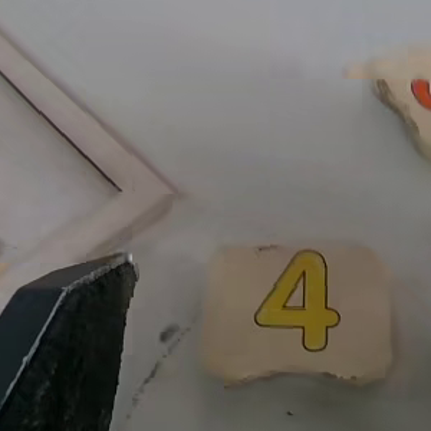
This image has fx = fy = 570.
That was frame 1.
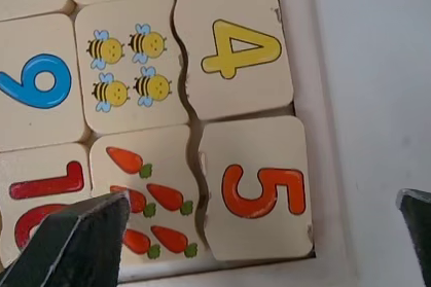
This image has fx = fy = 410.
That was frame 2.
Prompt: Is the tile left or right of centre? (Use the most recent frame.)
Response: left

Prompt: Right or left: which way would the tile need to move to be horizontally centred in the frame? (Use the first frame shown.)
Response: left

